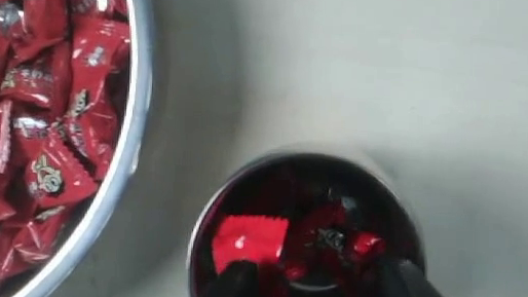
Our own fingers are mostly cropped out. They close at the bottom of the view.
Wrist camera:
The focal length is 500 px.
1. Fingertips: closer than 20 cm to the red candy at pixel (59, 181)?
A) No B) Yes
B) Yes
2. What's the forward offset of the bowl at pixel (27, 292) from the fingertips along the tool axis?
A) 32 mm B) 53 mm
B) 53 mm
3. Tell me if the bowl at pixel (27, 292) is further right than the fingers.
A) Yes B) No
B) No
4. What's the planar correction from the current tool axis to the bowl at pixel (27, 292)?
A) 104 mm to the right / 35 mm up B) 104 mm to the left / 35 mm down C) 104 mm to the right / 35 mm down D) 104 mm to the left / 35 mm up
B) 104 mm to the left / 35 mm down
